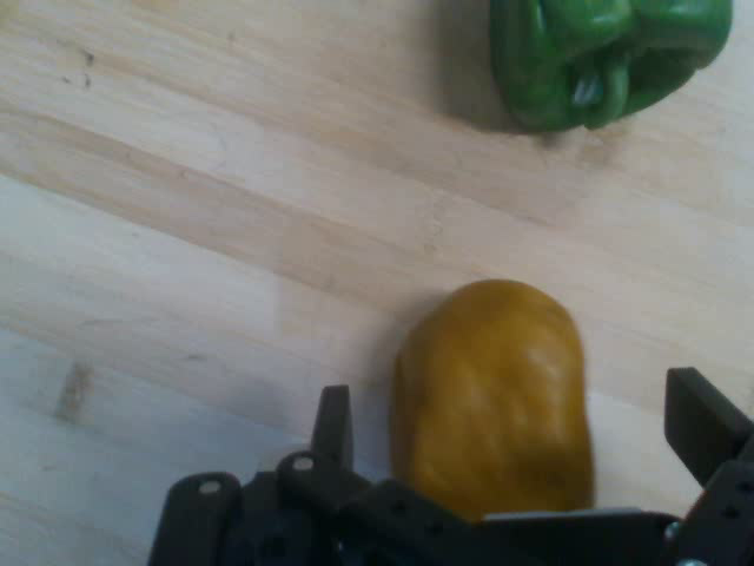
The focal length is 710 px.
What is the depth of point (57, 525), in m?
0.228
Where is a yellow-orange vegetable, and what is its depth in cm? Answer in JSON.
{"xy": [494, 394], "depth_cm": 18.5}
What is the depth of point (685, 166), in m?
0.251
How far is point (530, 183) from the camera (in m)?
0.247
